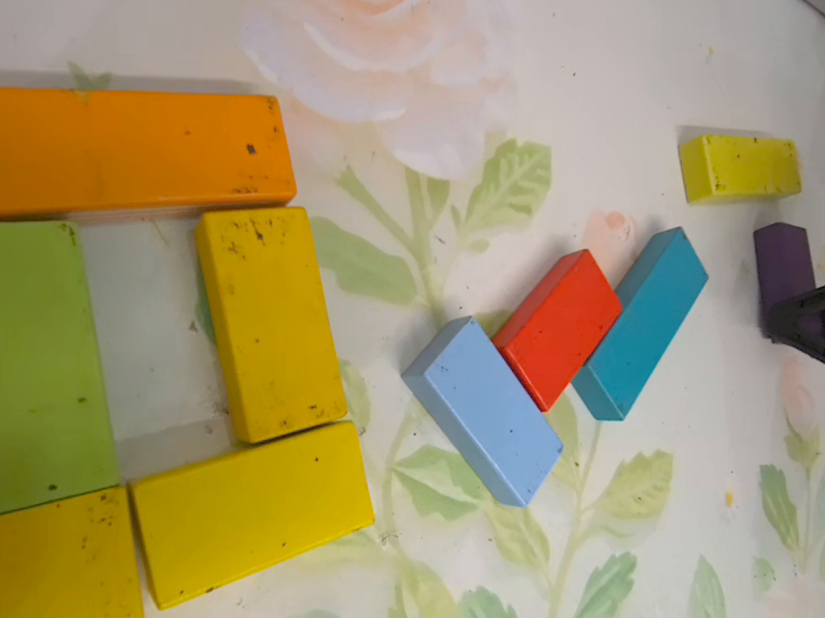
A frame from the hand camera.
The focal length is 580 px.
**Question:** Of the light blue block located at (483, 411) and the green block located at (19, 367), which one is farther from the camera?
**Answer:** the light blue block

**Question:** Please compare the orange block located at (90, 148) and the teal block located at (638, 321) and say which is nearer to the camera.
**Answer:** the orange block

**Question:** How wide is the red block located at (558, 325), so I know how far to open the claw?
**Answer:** 3.4 cm

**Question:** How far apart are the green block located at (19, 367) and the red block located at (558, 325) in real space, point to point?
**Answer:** 16.6 cm

